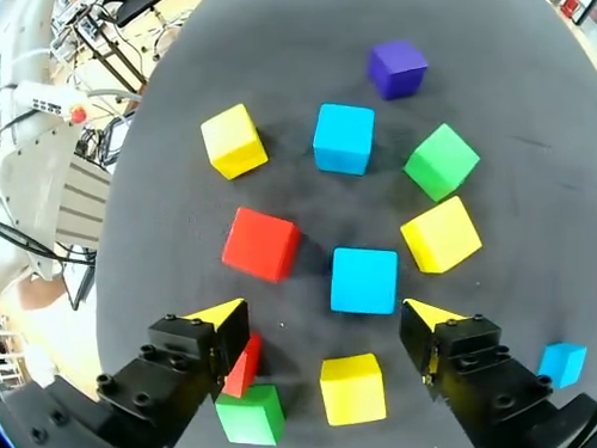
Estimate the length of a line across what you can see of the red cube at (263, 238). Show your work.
Physical size ≈ 3.0 cm
Edges: (252, 274), (272, 215)
Apparent size = √((272 - 252)² + (274 - 215)²) = 62 px
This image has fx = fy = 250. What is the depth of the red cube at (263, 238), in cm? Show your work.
Depth = focal length · physical size / apparent size = 250 · 3.0 / 62 = 12.1 cm
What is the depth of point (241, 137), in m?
0.13
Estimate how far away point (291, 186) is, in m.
0.15
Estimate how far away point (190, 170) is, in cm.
15.8
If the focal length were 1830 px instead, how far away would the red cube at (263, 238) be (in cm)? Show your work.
Depth = focal length · physical size / apparent size = 1830 · 3.0 / 62 = 88.5 cm
